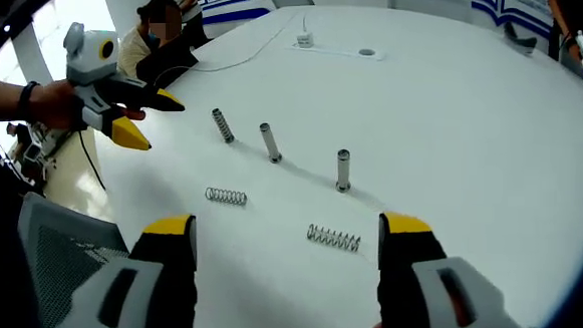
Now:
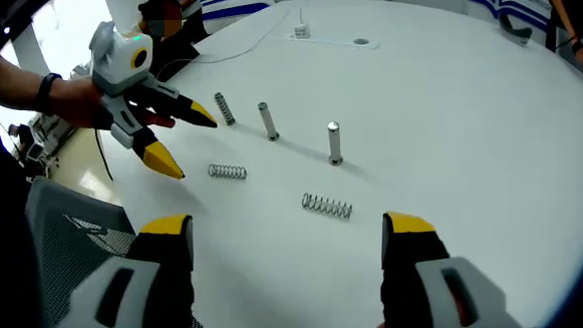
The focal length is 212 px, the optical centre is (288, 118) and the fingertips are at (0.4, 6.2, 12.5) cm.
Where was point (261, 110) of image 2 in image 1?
[263, 132]
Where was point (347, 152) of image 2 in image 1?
[354, 179]
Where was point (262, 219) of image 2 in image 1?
[264, 249]
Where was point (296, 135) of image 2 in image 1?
[301, 158]
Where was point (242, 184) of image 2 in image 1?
[242, 210]
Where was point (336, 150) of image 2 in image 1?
[344, 177]
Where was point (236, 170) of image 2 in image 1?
[235, 195]
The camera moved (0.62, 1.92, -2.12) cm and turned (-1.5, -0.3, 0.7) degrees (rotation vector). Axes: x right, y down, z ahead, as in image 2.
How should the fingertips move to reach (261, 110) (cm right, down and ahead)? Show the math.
In image 1: (263, 132)
Lens distortion: small
Corrected for the turn = (263, 132) rotated by (1.5, 0.3, -0.7) degrees = (264, 127)
Shift in y = 127 - 110 = 17 px
Pixels from centre = 127 - 118 = 9 px
Depth = (focal length * move down - pixels from centre * move ahead) / shift = (212 * 1.92 - 9 * (-2.12)) / 17 = (407.04 - (-19.08)) / 17 = 426.12 / 17 = 25.1 cm
Right of the camera = (x - centre x) * depth / focal length = (261 - 288) * 25.1 / 212 = -3.2 cm
Down from the camera = (y - centre y) * depth / focal length = (110 - 118) * 25.1 / 212 = -0.9 cm
From the fingertips = (right, down, depth) - fingertips = (-3.2, -0.9, 25.1) - (0.4, 6.2, 12.5) = (-3.6, -7.1, 12.6) cm
Would the fingertips close on that exact spot? no
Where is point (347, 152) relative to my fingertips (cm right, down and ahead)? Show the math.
In image 1: (354, 179)
Lens distortion: too large to triangulate
Estimated depth: about 24.8 cm
Right of the camera: about 7.3 cm
Down from the camera: about 4.2 cm
From the fingertips = (right, down, depth) - fingertips = (7.3, 4.2, 24.8) - (0.4, 6.2, 12.5) = (6.9, -2.0, 12.3) cm
Would the fingertips close on that exact spot? no
